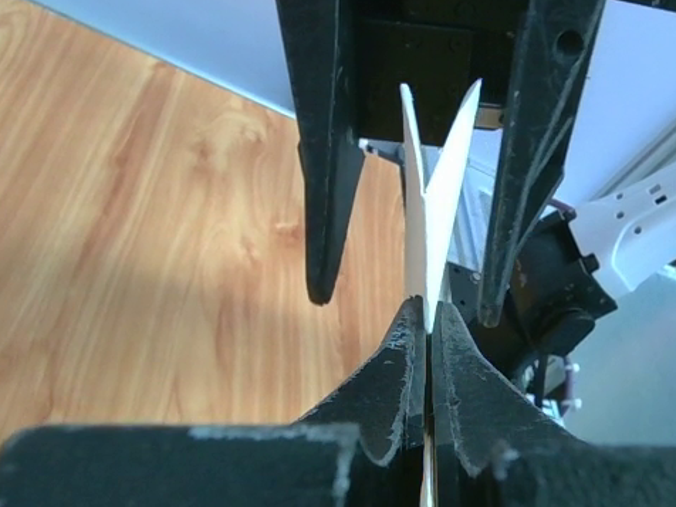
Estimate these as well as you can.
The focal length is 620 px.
> Which of point (215, 73) and point (354, 4) is the camera farther from?
Options: point (215, 73) | point (354, 4)
point (215, 73)
> Say whether point (609, 188) is located less than 50 cm from the camera that shot this.
Options: No | Yes
No
> Estimate how far from the lens point (327, 80) is.
Options: 11.3 cm | 17.2 cm
17.2 cm
